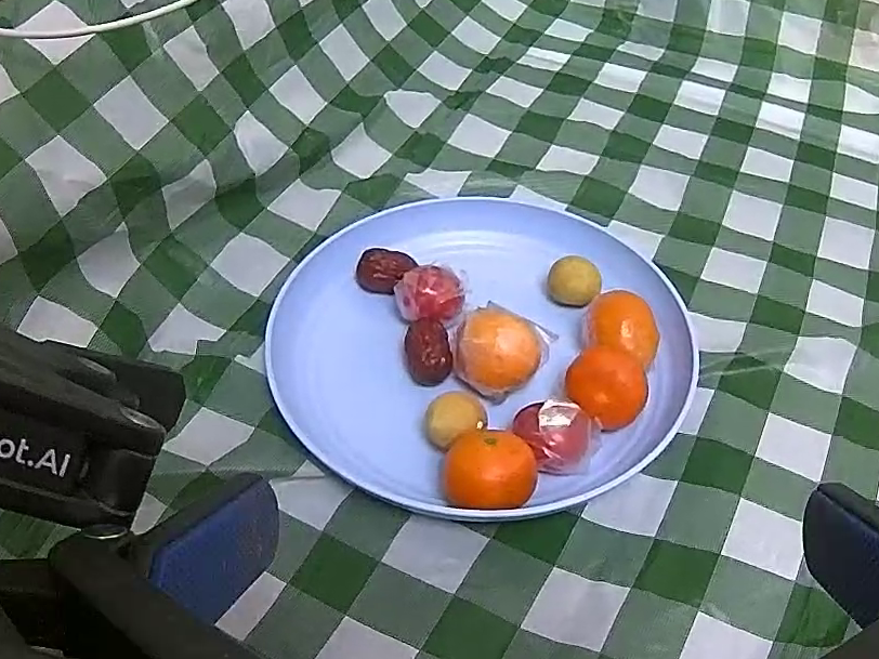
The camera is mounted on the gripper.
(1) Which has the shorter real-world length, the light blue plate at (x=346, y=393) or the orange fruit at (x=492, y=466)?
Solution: The orange fruit
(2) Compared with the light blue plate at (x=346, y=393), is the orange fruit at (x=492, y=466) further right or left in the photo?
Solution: Right
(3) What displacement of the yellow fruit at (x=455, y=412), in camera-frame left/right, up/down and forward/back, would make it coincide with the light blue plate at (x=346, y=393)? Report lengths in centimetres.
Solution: Left by 5.4 centimetres, then up by 0.4 centimetres, then forward by 3.0 centimetres
